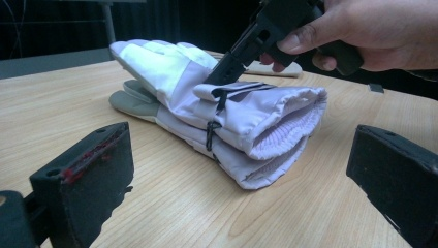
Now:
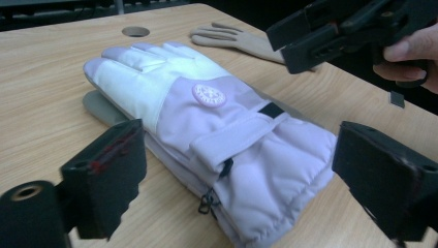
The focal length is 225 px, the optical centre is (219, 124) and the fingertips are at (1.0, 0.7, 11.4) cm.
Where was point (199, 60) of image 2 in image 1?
[205, 56]
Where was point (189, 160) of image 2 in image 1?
[193, 110]
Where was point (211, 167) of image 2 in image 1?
[208, 97]
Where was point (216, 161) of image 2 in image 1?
[213, 91]
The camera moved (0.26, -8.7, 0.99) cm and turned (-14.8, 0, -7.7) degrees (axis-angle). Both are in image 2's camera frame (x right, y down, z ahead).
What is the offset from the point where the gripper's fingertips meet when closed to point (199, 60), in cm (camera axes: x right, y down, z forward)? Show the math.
Match in image 1: (205, 56)
Lens distortion: small
Without the rotation = (205, 56) rotated by (14.8, 0, 7.7) degrees = (218, -16)
Parallax in y = -16 - 60 = -76 px
Pixels from centre = -16 - 124 = -140 px
Depth = (focal length * move down - pixels from centre * move ahead) / parallax = (225 * (-8.7) - (-140) * 0.99) / (-76) = (-1957.5 - (-138.6)) / (-76) = -1818.9 / (-76) = 23.9 cm
Right of the camera = (x - centre x) * depth / focal length = (199 - 219) * 23.9 / 225 = -2.1 cm
Down from the camera = (y - centre y) * depth / focal length = (60 - 124) * 23.9 / 225 = -6.8 cm
Offset = (right, down, depth) - fingertips = (-2.1, -6.8, 23.9) - (1.0, 0.7, 11.4) = (-3.1, -7.5, 12.5) cm
Would closing now pinch that exact spot? no
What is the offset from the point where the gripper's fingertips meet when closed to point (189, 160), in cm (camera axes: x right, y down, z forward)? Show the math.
Match in image 1: (193, 110)
Lens distortion: small
Without the rotation = (193, 110) rotated by (14.8, 0, 7.7) degrees = (198, 46)
Parallax in y = 46 - 160 = -114 px
Pixels from centre = 46 - 124 = -78 px
Depth = (focal length * move down - pixels from centre * move ahead) / parallax = (225 * (-8.7) - (-78) * 0.99) / (-114) = (-1957.5 - (-77.22)) / (-114) = -1880.28 / (-114) = 16.5 cm
Right of the camera = (x - centre x) * depth / focal length = (189 - 219) * 16.5 / 225 = -2.2 cm
Down from the camera = (y - centre y) * depth / focal length = (160 - 124) * 16.5 / 225 = 2.6 cm
Offset = (right, down, depth) - fingertips = (-2.2, 2.6, 16.5) - (1.0, 0.7, 11.4) = (-3.2, 1.9, 5.1) cm
Would closing now pinch that exact spot? no
